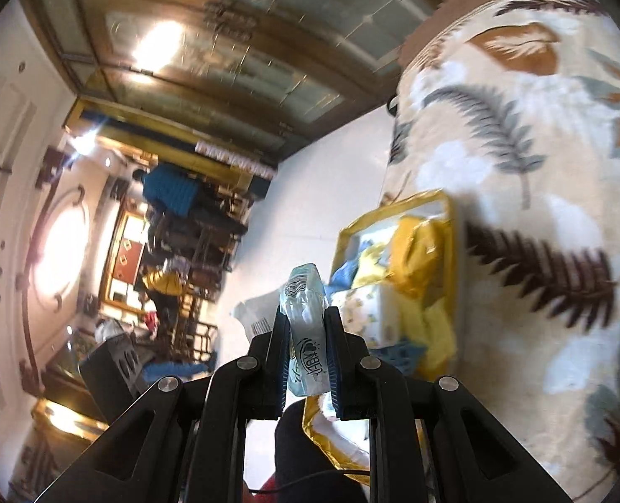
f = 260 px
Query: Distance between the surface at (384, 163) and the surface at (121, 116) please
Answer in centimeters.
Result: 258.0 cm.
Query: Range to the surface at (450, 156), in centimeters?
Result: 25.3 cm.
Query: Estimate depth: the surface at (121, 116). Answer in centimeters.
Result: 183.2 cm.
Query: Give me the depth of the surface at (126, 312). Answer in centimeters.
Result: 379.6 cm.
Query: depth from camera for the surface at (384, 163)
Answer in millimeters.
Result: 1054 mm.
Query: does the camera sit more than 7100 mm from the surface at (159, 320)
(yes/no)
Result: No.
